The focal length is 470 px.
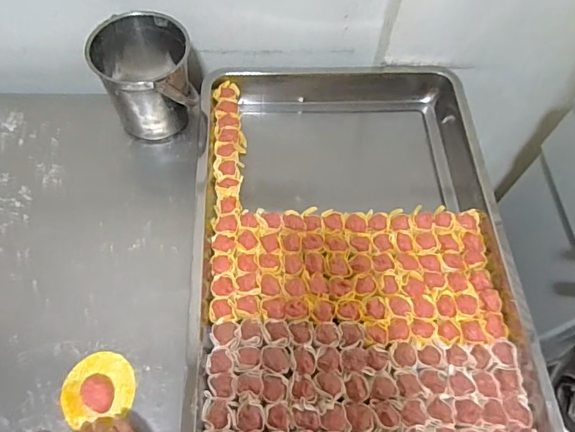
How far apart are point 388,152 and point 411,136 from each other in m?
0.045

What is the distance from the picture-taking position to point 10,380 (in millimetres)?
523

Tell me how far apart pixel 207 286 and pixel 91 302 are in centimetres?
14.9

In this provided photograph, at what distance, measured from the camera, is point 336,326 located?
54.9 cm

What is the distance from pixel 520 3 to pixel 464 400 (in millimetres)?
524

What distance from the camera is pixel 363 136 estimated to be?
2.449 feet

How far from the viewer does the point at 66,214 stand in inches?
24.79

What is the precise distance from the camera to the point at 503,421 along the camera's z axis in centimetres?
51.4

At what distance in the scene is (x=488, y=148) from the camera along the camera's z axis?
87.2cm

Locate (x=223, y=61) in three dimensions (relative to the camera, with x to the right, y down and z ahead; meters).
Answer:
(-0.102, -0.243, 0.738)

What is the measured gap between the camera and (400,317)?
561 mm

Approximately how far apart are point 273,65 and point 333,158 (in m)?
0.183

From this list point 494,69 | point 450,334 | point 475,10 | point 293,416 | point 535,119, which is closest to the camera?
point 293,416

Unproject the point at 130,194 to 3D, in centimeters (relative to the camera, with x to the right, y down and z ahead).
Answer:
(-22.4, -3.0, 65.7)

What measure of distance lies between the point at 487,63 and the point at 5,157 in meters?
0.741

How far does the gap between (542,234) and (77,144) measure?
0.767 m

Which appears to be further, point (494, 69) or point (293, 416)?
point (494, 69)

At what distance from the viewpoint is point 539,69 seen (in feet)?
2.454

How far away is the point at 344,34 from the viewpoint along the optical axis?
716 mm

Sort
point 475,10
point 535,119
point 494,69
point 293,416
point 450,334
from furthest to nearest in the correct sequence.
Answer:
point 535,119 → point 494,69 → point 475,10 → point 450,334 → point 293,416

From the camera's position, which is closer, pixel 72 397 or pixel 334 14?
pixel 72 397

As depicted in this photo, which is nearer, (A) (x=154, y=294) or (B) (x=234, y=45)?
(A) (x=154, y=294)

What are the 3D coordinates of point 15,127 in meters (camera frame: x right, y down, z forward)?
(-0.415, -0.135, 0.696)
